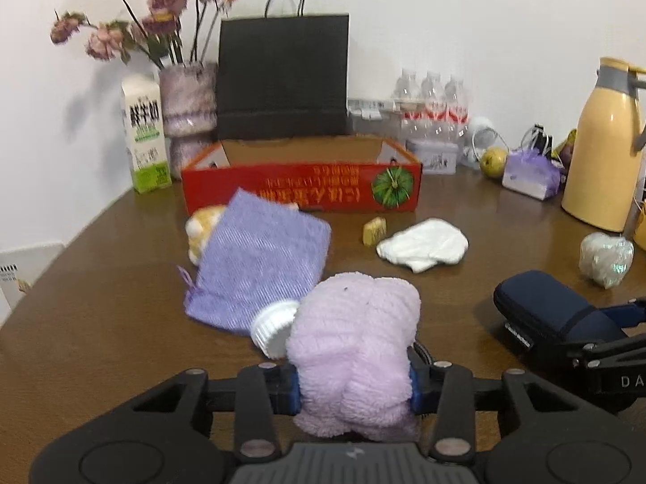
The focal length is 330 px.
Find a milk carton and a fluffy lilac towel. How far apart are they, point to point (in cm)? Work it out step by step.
Milk carton: pixel (142, 121), depth: about 48.0 cm
Fluffy lilac towel: pixel (356, 325), depth: about 12.4 cm
Difference across the image: about 49.2 cm
Depth difference = 48.0 - 12.4 = 35.6 cm
Distance = sqrt(difference across the image^2 + depth difference^2) = sqrt(49.2^2 + 35.6^2) = 60.7 cm
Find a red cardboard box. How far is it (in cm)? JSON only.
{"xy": [324, 173], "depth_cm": 41.5}
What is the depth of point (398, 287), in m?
0.152
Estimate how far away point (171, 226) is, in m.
0.401
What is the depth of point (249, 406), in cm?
7.6
